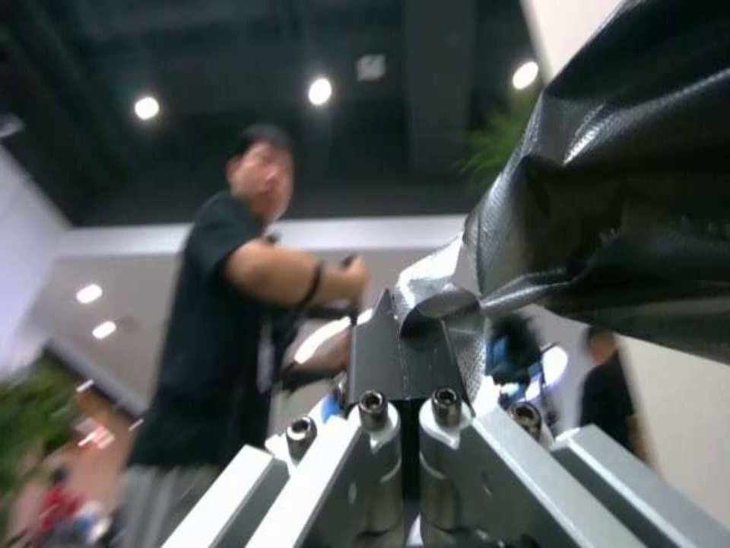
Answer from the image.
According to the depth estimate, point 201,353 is 94.6 centimetres from the camera.
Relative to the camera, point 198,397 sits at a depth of 92.9 centimetres.
